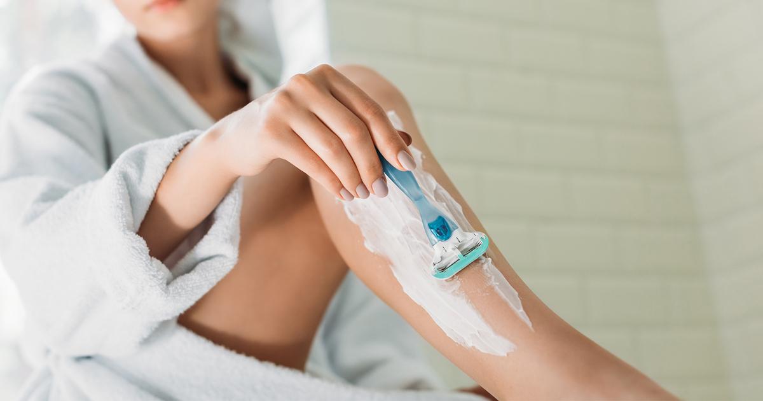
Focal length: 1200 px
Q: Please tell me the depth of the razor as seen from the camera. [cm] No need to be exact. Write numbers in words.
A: seventy-eight centimetres
